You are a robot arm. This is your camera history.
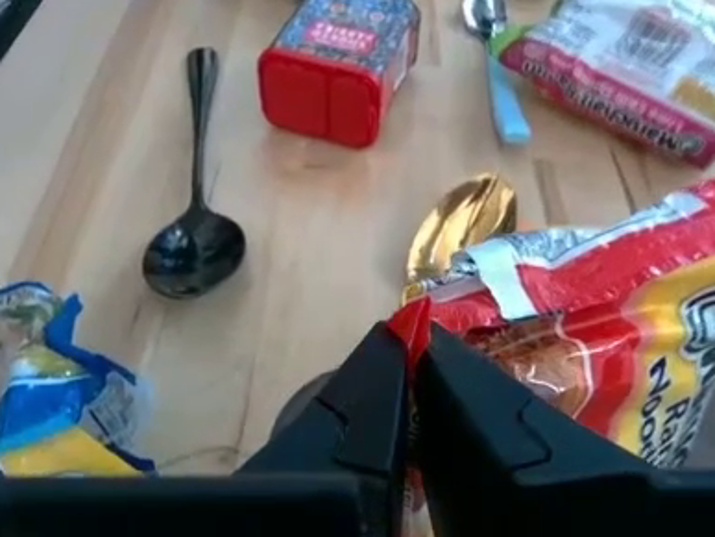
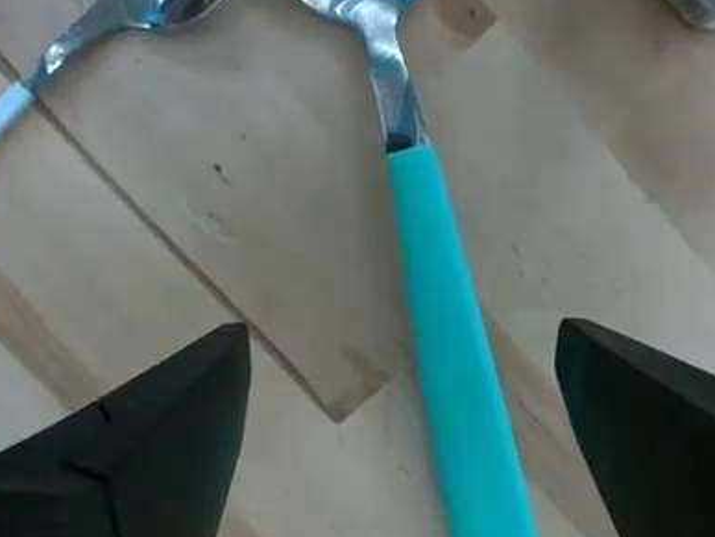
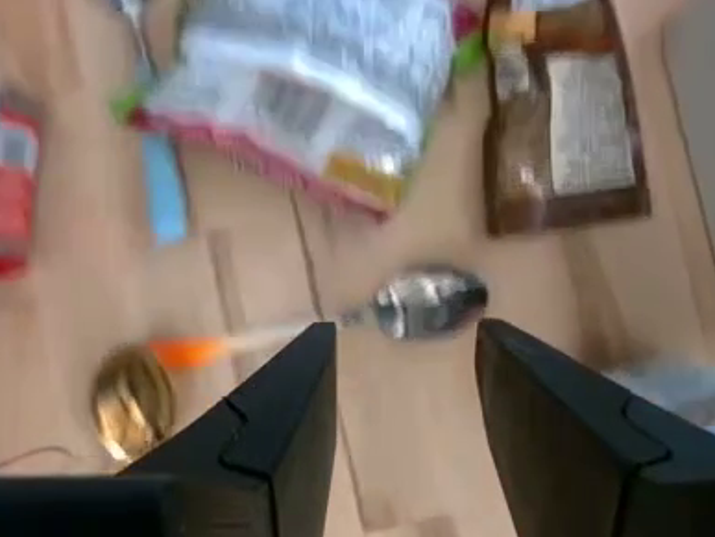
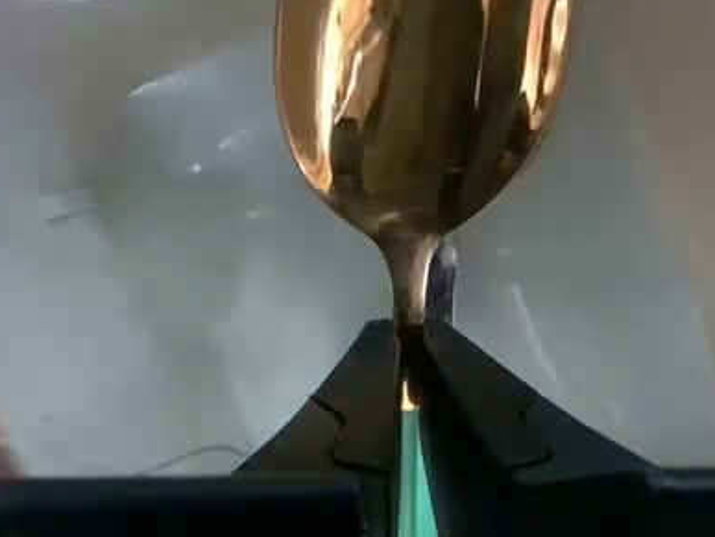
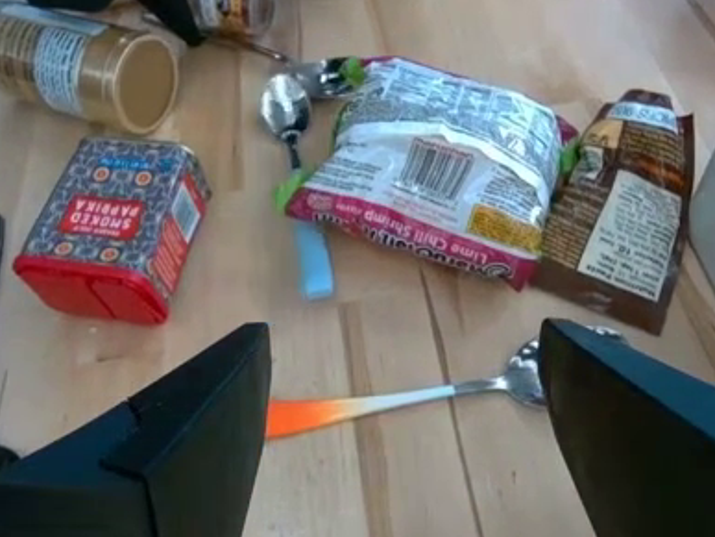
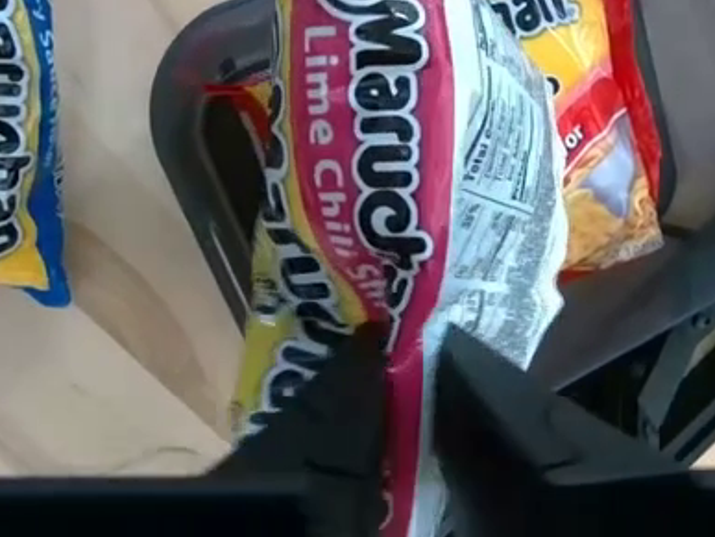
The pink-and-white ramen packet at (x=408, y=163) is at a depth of 8.9 cm.
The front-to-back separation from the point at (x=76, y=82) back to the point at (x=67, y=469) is 2.9 cm.
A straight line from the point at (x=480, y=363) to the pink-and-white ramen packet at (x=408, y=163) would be 3.1 cm long.
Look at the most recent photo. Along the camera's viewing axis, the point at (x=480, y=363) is 8.8 cm out.
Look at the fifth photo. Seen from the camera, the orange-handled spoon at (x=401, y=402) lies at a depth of 27.2 cm.
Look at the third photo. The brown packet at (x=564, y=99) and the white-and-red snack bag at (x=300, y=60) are 12.4 cm apart.
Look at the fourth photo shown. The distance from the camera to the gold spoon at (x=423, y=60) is 9.0 cm.
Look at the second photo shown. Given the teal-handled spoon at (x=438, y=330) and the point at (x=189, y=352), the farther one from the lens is the teal-handled spoon at (x=438, y=330).
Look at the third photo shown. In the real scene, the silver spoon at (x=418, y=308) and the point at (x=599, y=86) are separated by 13.1 cm, point to point.
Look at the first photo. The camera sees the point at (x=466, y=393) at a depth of 7.9 cm.
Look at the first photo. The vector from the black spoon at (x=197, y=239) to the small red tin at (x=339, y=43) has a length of 12.9 cm.
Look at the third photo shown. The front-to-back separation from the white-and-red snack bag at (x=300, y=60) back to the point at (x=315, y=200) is 6.0 cm.
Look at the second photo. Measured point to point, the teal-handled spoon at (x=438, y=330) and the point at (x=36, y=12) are 11.0 cm apart.
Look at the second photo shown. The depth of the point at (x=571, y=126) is 13.2 cm.
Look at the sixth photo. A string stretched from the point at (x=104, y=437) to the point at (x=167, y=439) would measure 2.2 cm.
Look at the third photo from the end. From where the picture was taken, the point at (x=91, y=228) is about 14.4 cm away.
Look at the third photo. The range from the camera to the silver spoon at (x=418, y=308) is 27.4 cm.
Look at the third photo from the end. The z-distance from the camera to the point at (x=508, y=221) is 14.2 cm.
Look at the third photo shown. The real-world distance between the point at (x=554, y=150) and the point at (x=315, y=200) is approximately 11.4 cm.
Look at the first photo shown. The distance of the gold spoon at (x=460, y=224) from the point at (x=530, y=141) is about 9.8 cm.
